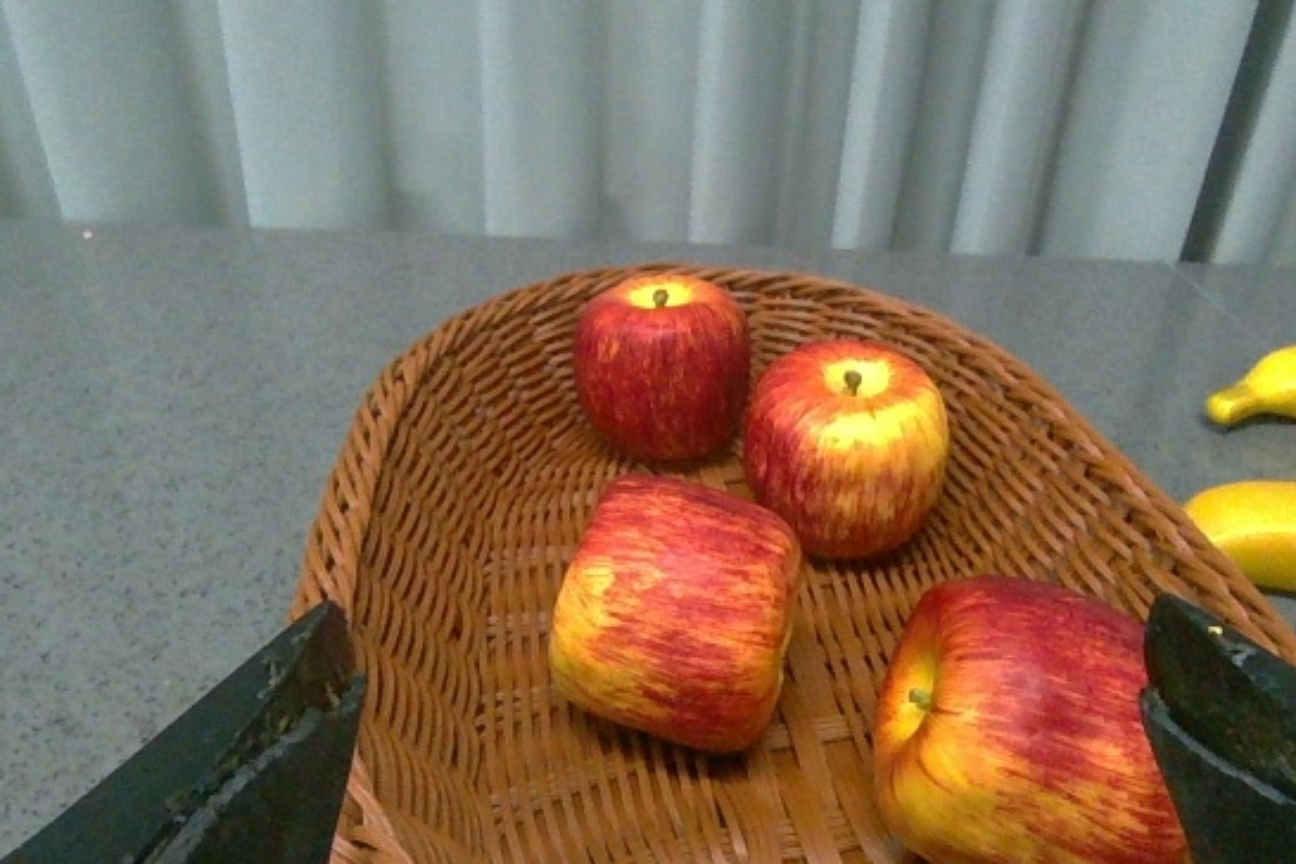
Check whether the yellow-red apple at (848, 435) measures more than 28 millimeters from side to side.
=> yes
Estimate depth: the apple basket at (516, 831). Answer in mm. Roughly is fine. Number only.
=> 236
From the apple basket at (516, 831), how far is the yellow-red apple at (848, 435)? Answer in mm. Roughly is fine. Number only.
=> 150
